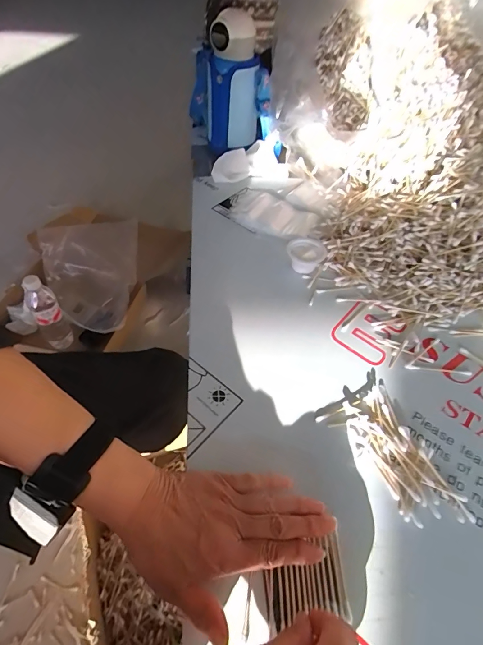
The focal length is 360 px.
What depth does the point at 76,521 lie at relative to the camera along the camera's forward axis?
0.703 m

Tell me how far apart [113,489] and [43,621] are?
563 mm

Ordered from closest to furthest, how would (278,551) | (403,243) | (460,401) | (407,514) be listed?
(278,551)
(407,514)
(460,401)
(403,243)

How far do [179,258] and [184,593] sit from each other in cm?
91.4

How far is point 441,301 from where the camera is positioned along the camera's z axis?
0.472m

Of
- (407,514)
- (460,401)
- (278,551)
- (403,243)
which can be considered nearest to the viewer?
(278,551)

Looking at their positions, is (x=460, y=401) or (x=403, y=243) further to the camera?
(x=403, y=243)

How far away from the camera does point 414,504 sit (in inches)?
13.00

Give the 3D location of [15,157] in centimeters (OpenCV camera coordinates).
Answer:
(-122.5, -89.4, 196.0)

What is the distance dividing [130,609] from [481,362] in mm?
623

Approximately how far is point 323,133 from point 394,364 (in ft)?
1.330

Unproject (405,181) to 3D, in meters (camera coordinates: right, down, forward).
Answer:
(0.259, -0.223, 0.570)

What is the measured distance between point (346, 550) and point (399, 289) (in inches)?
12.43

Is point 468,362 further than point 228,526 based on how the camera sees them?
Yes

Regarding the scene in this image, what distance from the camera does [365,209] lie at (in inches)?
22.21

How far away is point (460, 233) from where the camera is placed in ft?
1.623

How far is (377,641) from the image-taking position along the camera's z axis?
27.7 cm

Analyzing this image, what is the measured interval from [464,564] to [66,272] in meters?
1.035

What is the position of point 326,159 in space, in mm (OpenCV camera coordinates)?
(154, -293, 650)

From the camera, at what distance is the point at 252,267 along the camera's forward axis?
0.513 m

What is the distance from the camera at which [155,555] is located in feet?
0.891

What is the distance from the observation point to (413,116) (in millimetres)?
555

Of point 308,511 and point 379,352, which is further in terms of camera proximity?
point 379,352
